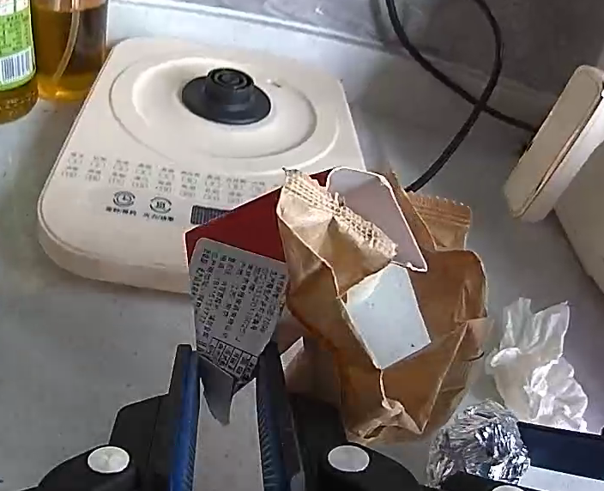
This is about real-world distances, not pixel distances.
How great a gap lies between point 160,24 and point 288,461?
36.2 cm

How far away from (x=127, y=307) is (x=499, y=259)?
0.760 feet

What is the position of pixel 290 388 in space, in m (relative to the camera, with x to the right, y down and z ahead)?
(-0.002, 0.031, 0.111)

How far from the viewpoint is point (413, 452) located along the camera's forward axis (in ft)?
0.703

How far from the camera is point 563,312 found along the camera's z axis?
0.874 ft

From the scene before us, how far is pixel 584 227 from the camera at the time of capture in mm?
337

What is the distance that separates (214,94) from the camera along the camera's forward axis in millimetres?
306

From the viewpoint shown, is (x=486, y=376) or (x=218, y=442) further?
(x=486, y=376)

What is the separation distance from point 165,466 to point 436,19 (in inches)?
15.76

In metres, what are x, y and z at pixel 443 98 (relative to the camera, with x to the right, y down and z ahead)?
(0.121, -0.120, 0.419)

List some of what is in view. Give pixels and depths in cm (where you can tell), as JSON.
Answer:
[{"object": "brown paper bag", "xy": [403, 329], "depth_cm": 11.7}, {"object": "foil ball", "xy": [477, 442]}, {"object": "label", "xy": [234, 317], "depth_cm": 11.1}]

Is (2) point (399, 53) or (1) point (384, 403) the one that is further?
(2) point (399, 53)

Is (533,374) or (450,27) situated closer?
(533,374)

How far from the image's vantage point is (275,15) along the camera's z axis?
14.98 inches

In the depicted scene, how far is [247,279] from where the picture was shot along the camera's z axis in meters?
0.109

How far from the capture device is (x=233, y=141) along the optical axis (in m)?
0.294

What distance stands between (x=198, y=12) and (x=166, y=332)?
259 millimetres

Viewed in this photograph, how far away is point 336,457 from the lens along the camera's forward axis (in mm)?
81
